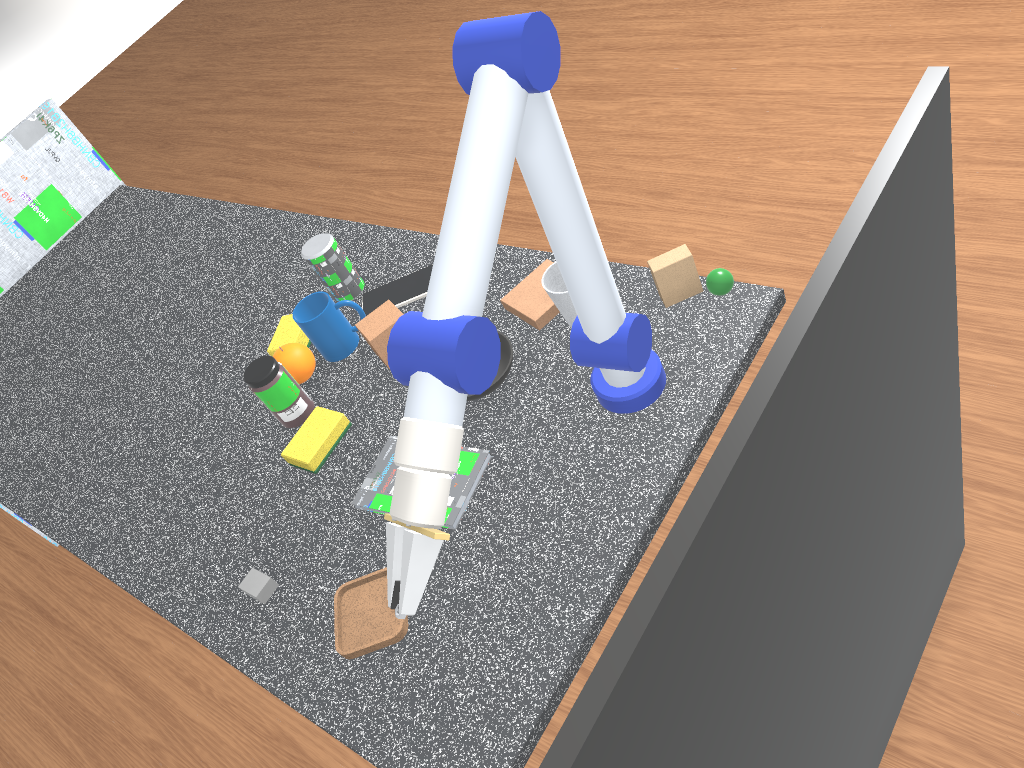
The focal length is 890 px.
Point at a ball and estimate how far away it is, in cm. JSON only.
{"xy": [719, 282], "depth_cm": 127.0}
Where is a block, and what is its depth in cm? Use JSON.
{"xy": [258, 585], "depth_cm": 124.6}
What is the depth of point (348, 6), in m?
4.298
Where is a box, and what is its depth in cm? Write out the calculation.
Location: (675, 275)
Edges: (655, 284), (695, 267)
Size in pixels = √((695 − 655)² + (284 − 267)²) = 43 px
True size ≈ 6.1 cm
Depth = focal length × true size ÷ size in pixels = 890 × 6.1 ÷ 43 = 126.3 cm
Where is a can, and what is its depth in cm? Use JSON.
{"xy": [332, 267], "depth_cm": 158.0}
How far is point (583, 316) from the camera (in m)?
1.127
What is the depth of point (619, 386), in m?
1.210
